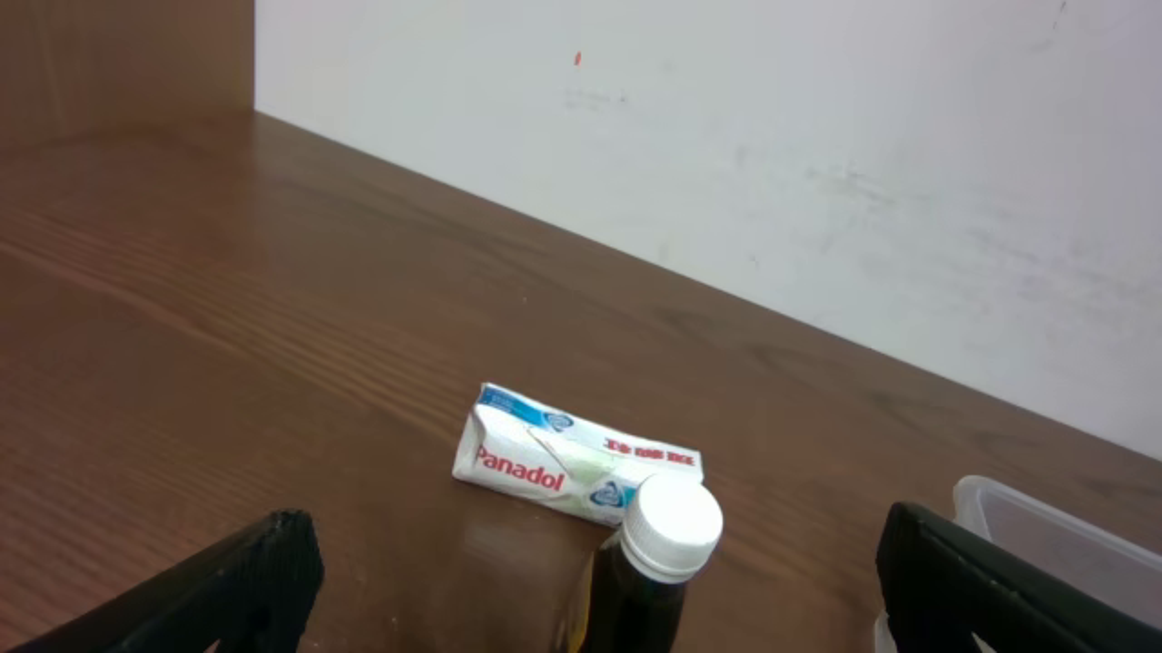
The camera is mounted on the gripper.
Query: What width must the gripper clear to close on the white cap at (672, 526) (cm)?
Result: The white cap at (672, 526): about 2.8 cm.
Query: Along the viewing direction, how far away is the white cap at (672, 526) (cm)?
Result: Around 18.3 cm.
